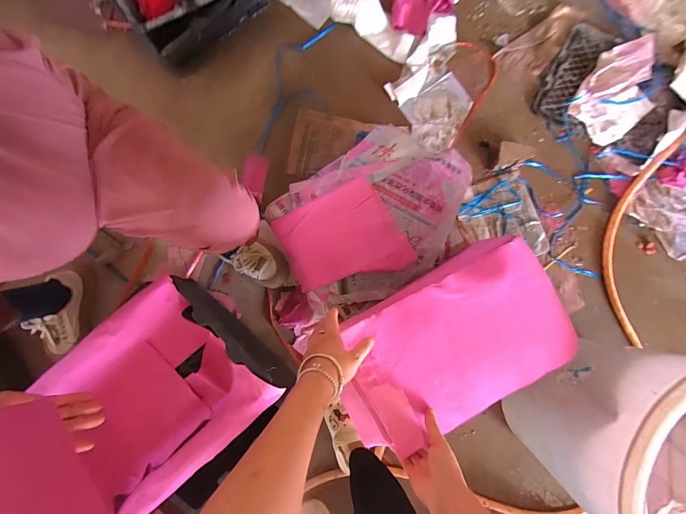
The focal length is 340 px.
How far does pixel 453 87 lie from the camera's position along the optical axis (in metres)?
1.024

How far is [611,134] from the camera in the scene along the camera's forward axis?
1007 millimetres

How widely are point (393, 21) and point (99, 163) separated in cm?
92.4

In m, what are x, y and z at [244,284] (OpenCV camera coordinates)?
(-0.280, 0.078, 0.973)

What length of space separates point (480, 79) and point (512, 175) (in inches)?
11.92

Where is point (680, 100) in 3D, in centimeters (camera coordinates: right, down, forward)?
(97.5, -45.1, 98.3)

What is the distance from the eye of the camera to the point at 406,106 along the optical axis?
101.7 cm

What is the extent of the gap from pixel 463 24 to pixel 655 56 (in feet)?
1.810

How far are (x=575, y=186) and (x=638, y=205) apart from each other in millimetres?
200

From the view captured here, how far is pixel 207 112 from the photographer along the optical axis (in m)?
0.969

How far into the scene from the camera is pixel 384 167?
0.696 m

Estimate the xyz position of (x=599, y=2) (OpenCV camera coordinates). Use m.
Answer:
(0.753, -0.747, 0.998)

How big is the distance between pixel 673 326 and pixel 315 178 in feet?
5.034

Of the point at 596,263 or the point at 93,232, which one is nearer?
the point at 93,232

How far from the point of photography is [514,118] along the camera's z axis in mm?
1049

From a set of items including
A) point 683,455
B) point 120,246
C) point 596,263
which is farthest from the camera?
point 596,263

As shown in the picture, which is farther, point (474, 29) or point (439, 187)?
point (474, 29)

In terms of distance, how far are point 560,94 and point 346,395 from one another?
1.062 metres

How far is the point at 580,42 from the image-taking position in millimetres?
1003

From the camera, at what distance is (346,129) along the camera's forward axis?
100.5 centimetres

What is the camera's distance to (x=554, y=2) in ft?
3.252

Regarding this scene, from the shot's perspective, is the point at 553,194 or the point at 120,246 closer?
the point at 120,246

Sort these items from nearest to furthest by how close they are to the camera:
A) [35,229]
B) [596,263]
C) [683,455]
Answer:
[35,229] → [683,455] → [596,263]
